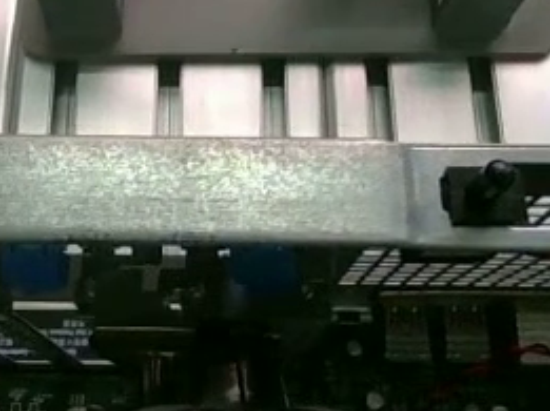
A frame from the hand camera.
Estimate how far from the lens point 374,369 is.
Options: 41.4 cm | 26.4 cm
26.4 cm
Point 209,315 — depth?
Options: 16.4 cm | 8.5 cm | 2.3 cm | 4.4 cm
16.4 cm
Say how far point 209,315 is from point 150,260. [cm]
1.6 cm
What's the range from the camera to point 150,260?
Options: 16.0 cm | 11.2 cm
16.0 cm
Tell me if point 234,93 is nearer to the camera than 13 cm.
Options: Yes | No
No
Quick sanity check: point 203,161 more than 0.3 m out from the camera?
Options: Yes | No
No
